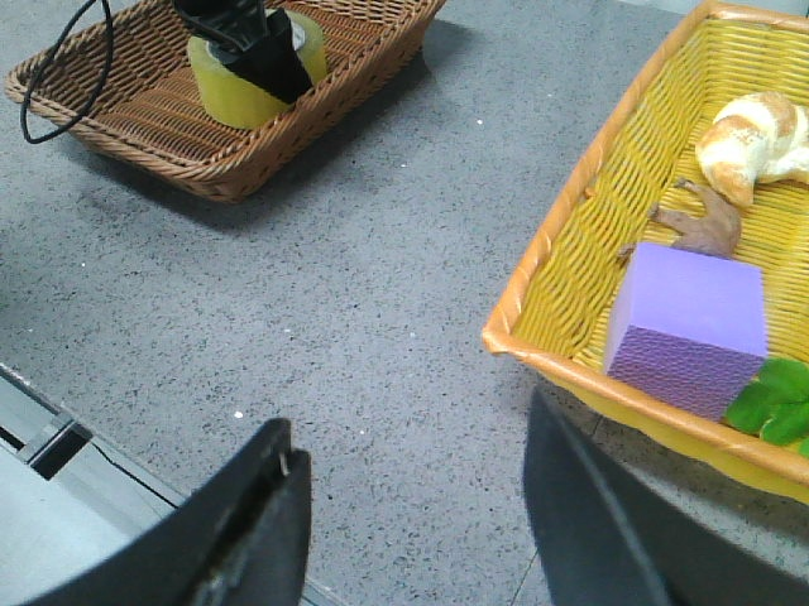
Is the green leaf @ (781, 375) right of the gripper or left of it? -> right
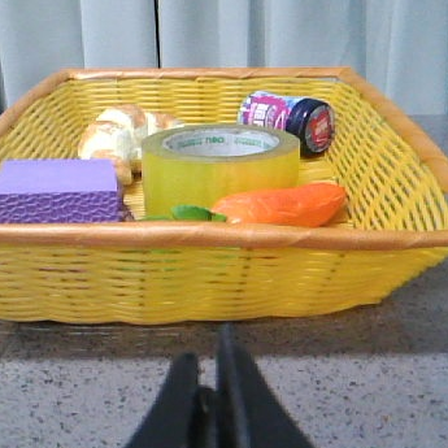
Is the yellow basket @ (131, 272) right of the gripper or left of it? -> left
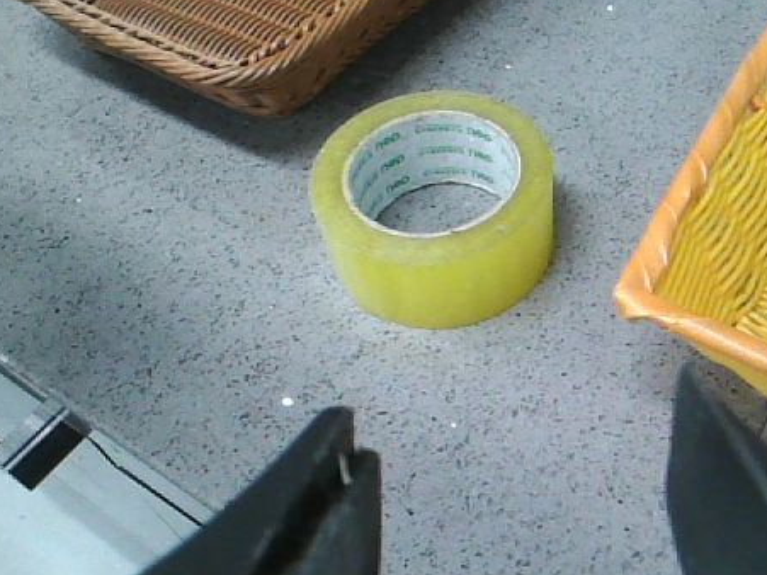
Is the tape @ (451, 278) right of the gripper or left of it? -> left
